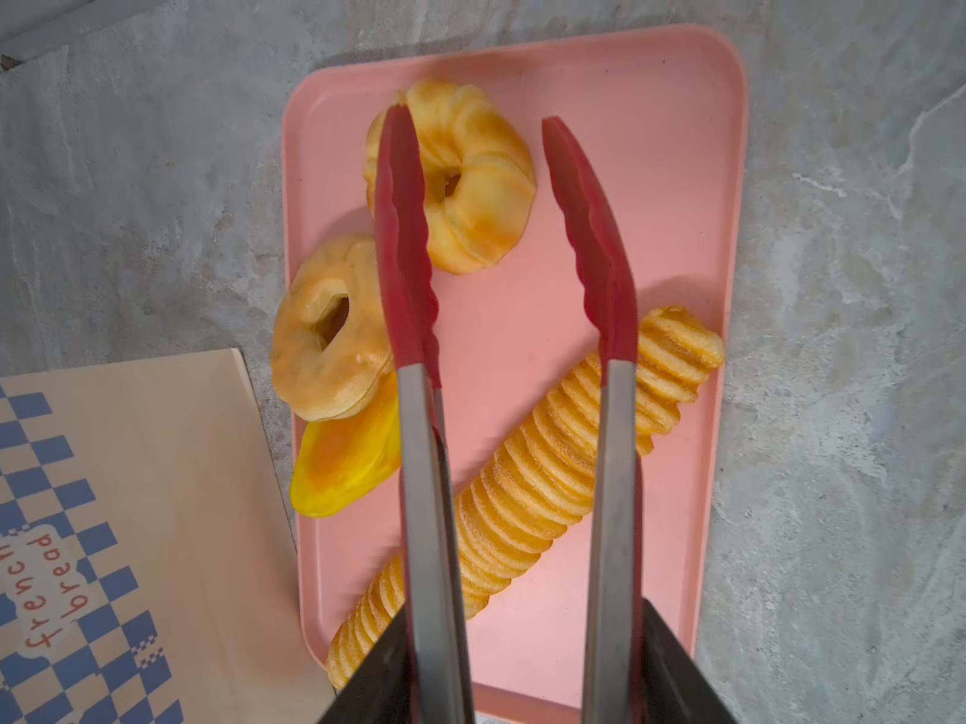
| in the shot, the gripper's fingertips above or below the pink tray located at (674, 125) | Below. |
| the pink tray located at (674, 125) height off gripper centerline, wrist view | Up by 10.6 centimetres. |
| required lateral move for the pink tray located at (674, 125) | Right. |
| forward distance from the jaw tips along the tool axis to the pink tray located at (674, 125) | 18.5 centimetres. |
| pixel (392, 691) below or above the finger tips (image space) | Below. |
